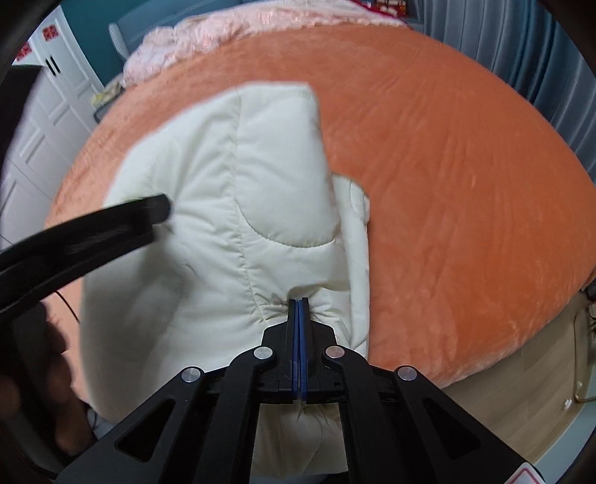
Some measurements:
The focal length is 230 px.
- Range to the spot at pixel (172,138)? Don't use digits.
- Six inches.
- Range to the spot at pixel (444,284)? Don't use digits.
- Eight inches.
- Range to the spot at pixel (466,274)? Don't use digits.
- Eight inches.
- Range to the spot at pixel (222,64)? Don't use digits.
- Twenty-three inches.
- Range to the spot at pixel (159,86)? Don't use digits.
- Twenty-six inches.
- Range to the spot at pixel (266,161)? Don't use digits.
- Five inches.
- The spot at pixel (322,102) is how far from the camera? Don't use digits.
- Fourteen inches.
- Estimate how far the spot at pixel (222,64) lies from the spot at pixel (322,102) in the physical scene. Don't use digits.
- Twenty-one inches.
